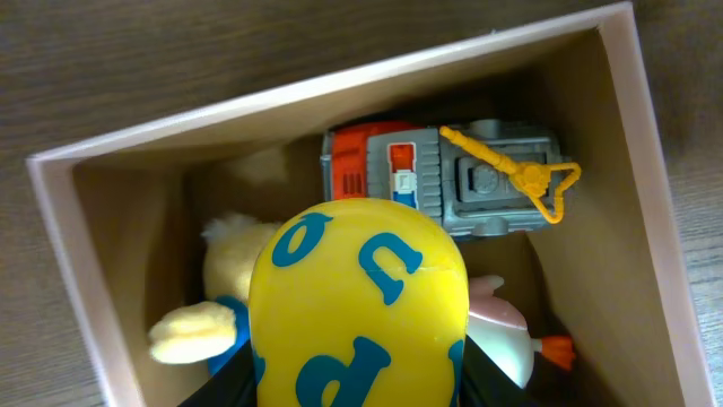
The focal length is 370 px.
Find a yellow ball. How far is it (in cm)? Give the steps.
Location: (359, 303)
Opposite edges: (249, 302), (468, 302)
Apparent span = 468 − 249 = 219 px
Actual span ≈ 4.5 cm
Depth = focal length × actual span ÷ apparent span = 370 × 4.5 ÷ 219 = 7.6 cm
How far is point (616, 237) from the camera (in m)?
0.141
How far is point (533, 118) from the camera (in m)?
0.180
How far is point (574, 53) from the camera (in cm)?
13.8
